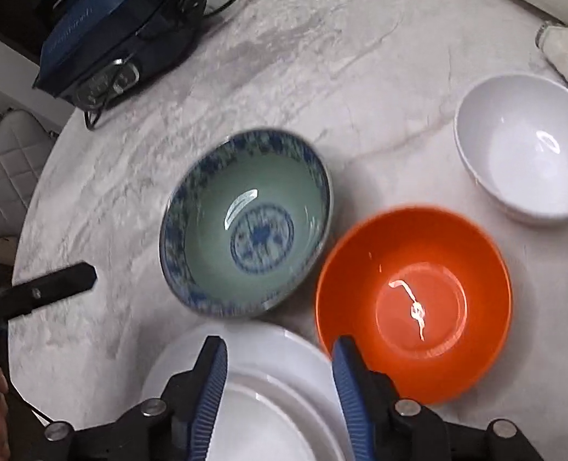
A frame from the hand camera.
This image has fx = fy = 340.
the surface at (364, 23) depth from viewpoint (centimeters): 32.7
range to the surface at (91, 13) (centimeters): 36.1
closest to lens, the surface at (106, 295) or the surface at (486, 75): surface at (486, 75)
